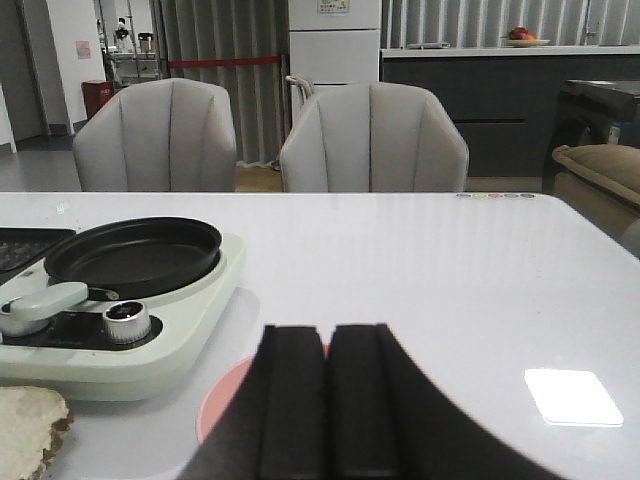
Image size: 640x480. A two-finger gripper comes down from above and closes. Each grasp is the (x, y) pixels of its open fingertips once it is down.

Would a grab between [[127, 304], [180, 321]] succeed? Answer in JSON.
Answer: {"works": false, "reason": "slips"}

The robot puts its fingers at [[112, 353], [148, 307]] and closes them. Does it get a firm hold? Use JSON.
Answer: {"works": true}

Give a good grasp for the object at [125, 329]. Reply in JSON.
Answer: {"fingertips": [[89, 336], [164, 320]]}

